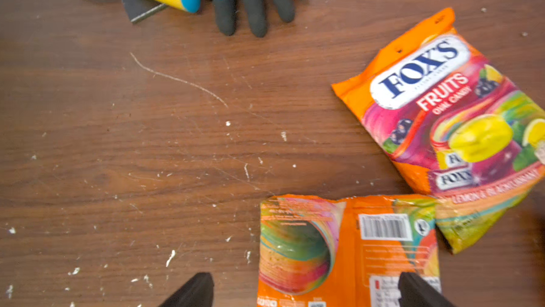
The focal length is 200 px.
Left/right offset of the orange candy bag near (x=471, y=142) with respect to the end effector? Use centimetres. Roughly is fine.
14 right
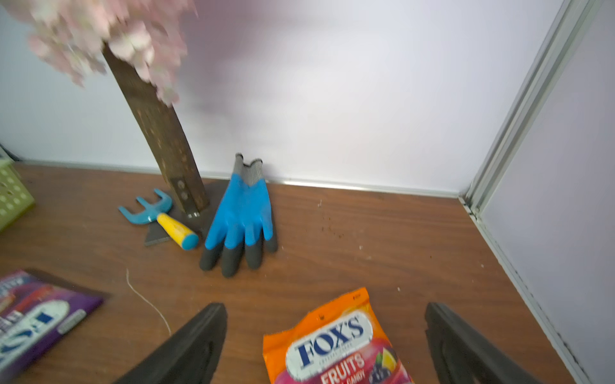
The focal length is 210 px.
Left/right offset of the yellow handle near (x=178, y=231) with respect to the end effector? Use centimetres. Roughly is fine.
23 left
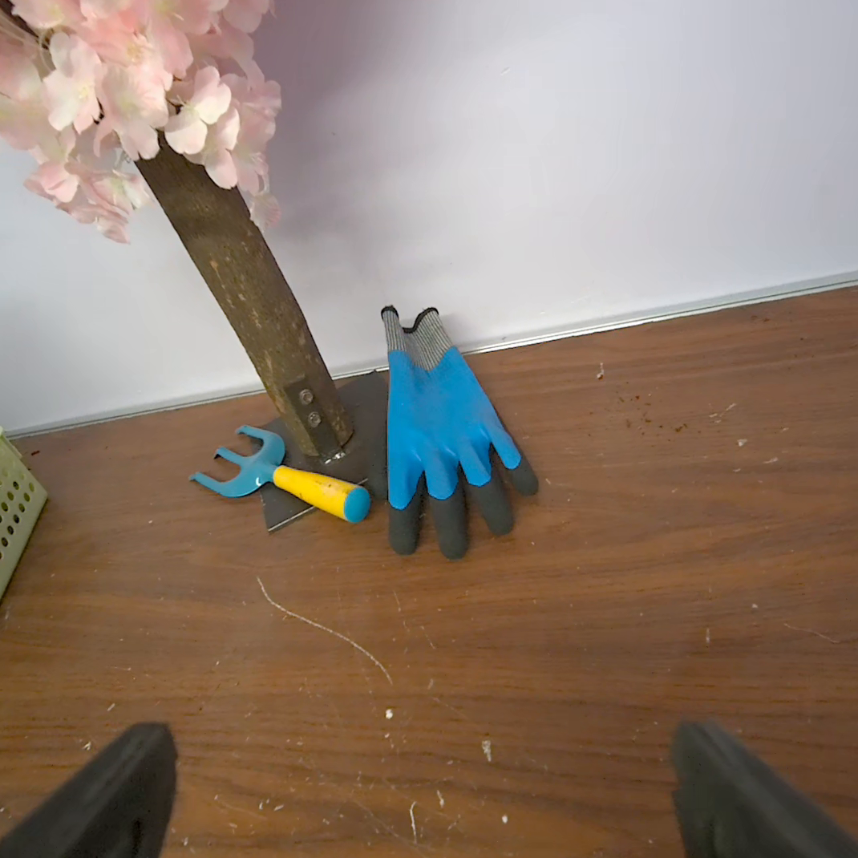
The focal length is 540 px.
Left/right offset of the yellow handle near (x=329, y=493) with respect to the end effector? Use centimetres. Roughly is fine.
6 left
